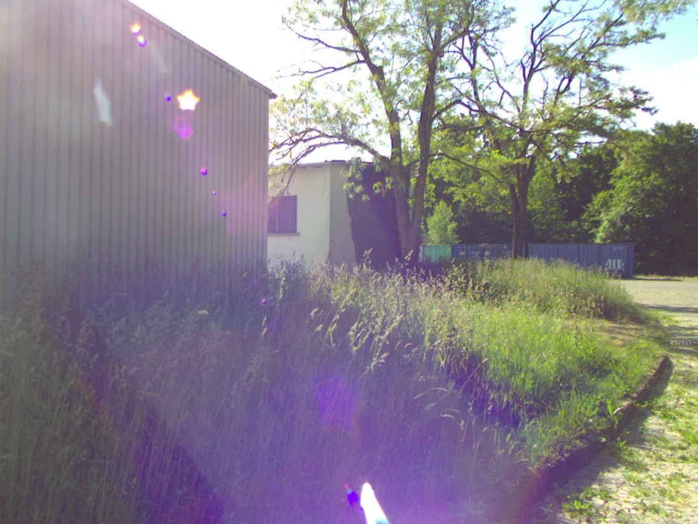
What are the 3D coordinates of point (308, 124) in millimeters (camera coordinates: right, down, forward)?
(-1238, -3852, 18312)

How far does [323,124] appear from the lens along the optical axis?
18.5 m

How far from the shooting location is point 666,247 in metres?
70.6

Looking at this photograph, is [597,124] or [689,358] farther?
[597,124]

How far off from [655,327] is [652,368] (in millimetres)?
6887

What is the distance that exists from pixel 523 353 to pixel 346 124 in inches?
487

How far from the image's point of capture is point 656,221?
6370 centimetres

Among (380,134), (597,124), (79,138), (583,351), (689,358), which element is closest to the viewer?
(79,138)

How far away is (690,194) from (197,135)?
6591 cm

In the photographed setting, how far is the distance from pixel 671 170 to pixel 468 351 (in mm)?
64511

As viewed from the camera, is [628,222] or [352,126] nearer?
[352,126]

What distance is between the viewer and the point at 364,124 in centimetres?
1925

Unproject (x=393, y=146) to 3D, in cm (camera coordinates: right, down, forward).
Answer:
(138, -374, 2159)

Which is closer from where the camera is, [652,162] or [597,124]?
[597,124]

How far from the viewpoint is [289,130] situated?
1823 centimetres

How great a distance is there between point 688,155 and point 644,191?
24.0 ft

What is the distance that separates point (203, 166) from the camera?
9.90m

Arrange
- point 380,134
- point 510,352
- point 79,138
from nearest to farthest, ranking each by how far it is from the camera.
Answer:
point 510,352 < point 79,138 < point 380,134

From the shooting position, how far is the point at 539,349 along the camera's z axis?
289 inches

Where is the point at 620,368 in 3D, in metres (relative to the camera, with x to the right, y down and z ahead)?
(3.29, 1.26, 8.50)

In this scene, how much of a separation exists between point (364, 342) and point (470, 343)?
1.08 meters

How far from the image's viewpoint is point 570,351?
723cm

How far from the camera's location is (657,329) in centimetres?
1497
